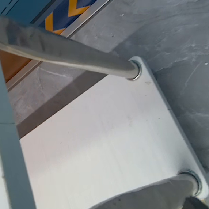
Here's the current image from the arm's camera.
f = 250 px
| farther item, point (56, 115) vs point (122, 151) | point (56, 115) |
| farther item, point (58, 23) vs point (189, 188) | point (58, 23) |
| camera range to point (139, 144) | 39.1 cm |
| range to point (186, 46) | 42.1 cm |
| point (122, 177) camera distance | 40.5 cm |
